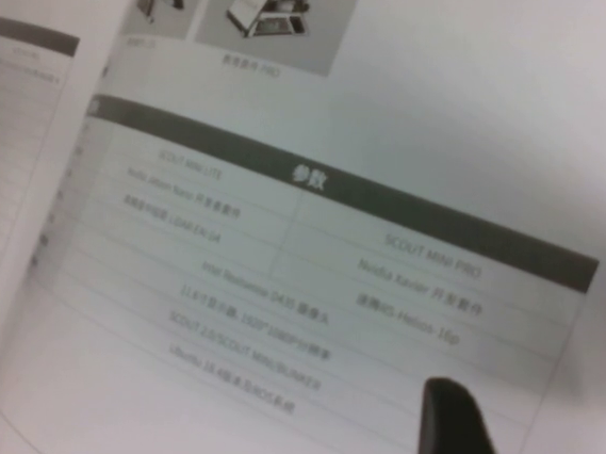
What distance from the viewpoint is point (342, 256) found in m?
0.160

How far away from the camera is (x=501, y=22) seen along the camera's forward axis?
0.159 meters

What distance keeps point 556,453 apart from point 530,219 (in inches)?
2.01

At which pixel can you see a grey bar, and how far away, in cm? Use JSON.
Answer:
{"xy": [336, 190], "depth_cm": 16.4}

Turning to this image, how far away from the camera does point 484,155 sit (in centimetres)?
15.3

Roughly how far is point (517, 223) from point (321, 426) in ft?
0.216

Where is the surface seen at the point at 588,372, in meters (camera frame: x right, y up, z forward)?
(0.061, -0.031, 0.140)

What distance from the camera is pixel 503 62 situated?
0.514 ft

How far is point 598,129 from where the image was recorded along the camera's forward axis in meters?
0.147

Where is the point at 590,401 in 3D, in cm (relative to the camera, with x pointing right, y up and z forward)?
(6.1, -3.7, 13.8)

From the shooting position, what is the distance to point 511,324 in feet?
0.476

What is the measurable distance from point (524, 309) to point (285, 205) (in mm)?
63

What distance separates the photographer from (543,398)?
141mm

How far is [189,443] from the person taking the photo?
0.164m

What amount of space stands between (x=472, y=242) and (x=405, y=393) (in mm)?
38
